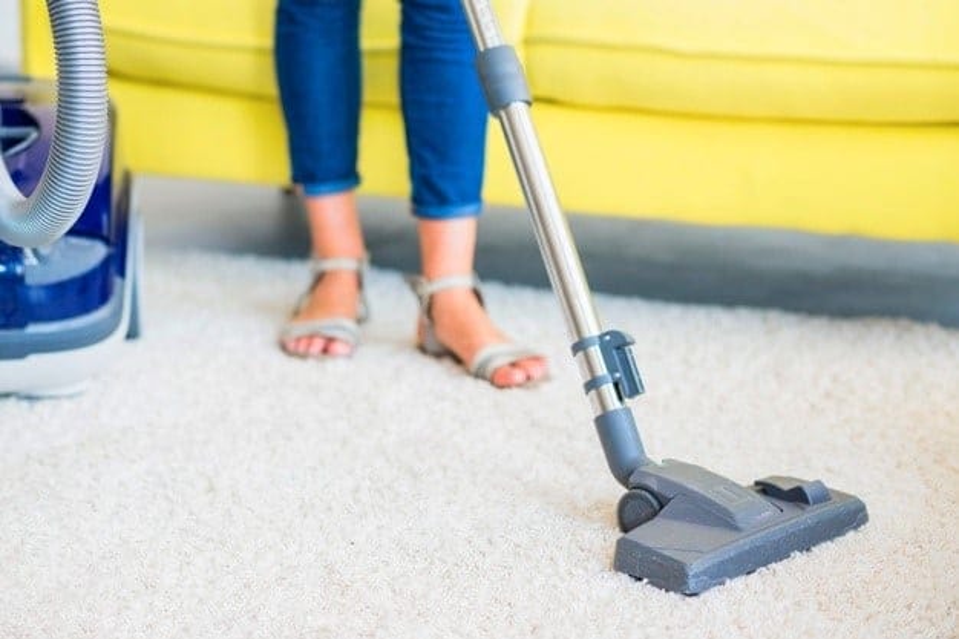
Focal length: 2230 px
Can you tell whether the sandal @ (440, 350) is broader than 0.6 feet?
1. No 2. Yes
1.
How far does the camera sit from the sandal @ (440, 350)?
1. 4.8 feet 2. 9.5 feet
2.
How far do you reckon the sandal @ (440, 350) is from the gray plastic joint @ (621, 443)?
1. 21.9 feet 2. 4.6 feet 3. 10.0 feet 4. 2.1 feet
4.
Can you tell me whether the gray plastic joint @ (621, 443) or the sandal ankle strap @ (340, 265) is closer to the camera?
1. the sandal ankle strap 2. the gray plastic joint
2.
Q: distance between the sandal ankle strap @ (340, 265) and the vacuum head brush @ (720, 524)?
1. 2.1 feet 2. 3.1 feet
2.
